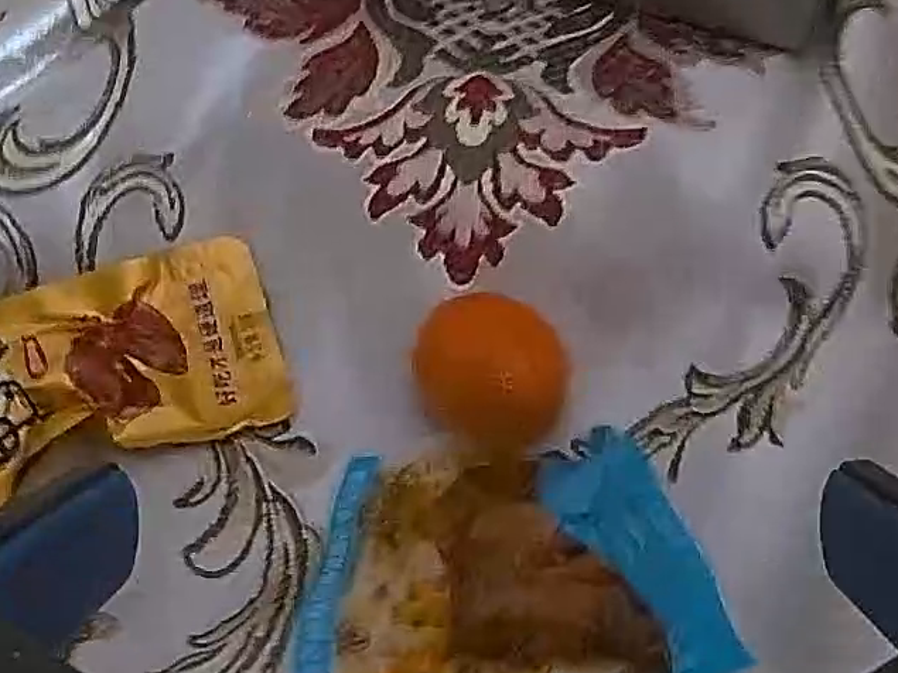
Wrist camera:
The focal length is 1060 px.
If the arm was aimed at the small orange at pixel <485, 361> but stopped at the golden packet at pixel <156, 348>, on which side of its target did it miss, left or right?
Left
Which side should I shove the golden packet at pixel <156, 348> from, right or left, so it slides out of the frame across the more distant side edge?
Left
